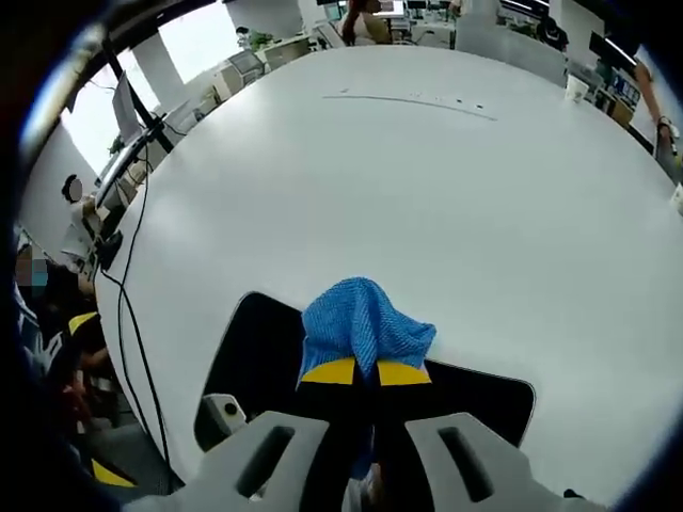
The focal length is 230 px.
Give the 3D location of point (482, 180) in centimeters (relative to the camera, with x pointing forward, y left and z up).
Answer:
(18.4, -12.6, 7.7)

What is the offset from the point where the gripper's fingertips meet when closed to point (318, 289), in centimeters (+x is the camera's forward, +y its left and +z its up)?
(3.1, 3.6, 3.4)

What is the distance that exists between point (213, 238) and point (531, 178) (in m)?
0.35

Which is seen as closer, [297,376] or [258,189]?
[297,376]

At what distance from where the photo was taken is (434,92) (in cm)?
28.7

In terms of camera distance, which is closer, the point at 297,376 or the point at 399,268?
the point at 297,376

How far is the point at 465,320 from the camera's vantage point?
0.13 m

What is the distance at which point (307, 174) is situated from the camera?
0.22 m

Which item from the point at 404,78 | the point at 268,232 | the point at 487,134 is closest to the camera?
the point at 268,232

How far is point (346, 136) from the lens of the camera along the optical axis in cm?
24.3

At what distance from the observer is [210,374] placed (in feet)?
0.45

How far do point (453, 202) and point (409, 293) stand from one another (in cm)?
9.2

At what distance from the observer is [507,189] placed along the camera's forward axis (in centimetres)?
17.6

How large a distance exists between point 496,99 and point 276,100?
431mm

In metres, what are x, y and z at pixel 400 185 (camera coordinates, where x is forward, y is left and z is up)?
(0.193, -0.043, 0.068)

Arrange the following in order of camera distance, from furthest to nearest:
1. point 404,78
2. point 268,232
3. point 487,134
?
point 404,78
point 487,134
point 268,232

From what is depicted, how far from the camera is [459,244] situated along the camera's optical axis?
6.23 inches

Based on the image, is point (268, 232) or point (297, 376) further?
point (268, 232)

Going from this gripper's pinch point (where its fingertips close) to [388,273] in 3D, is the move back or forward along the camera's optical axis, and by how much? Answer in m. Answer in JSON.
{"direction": "forward", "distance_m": 0.029}

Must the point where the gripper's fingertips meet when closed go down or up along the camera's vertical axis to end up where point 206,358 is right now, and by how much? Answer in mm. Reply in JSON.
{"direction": "down", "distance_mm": 28}

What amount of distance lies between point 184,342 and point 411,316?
20.1cm

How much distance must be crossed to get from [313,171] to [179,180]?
27.3 centimetres

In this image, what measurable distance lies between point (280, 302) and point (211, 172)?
9.86 inches

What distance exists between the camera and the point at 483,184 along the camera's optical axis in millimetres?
182

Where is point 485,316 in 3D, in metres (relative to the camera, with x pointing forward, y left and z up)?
(0.131, -0.089, -0.038)

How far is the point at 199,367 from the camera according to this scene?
0.470 ft

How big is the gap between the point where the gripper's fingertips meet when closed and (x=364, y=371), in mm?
30
